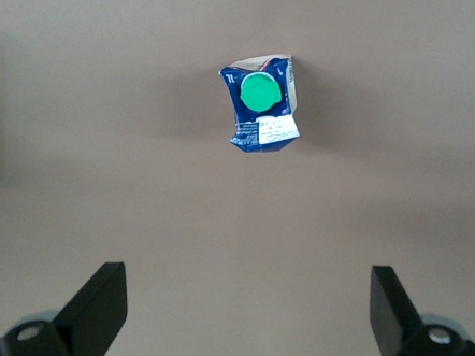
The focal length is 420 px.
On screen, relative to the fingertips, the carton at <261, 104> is higher.
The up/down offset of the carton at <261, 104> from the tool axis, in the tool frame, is 0.054m up.
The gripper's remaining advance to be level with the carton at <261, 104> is 0.198m.
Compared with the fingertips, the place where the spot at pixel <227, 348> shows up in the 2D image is lower.
